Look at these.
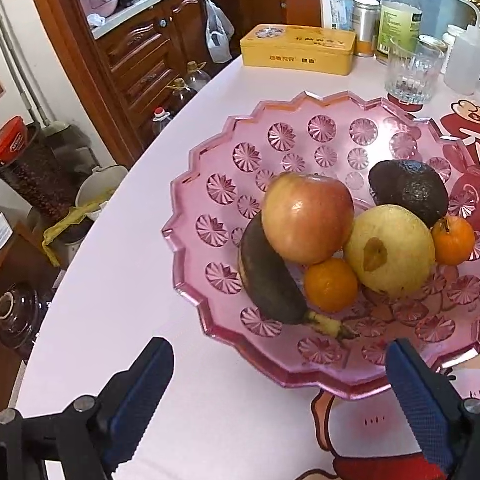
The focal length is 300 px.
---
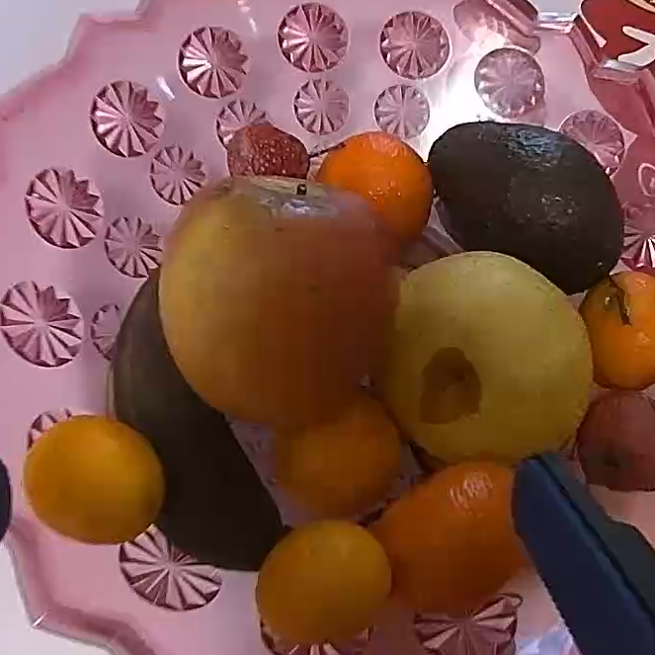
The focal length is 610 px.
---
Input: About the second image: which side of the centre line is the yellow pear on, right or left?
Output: right
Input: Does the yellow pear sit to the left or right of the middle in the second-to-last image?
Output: right
